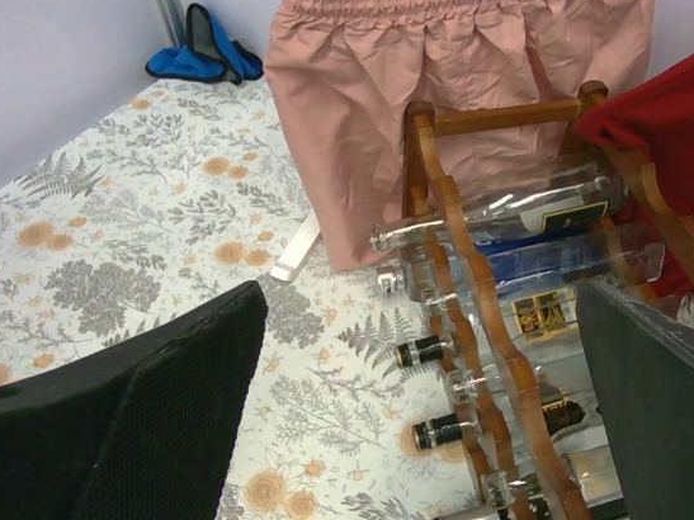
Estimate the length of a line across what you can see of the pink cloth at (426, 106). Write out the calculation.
Actual size ~ 42.2 cm
Edge pixels: (283, 129), (645, 72)
Size in the image = sqrt((645 - 283)**2 + (129 - 72)**2) = 366 px
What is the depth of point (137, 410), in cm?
8.2
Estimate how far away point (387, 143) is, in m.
0.629
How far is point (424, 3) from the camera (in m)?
0.505
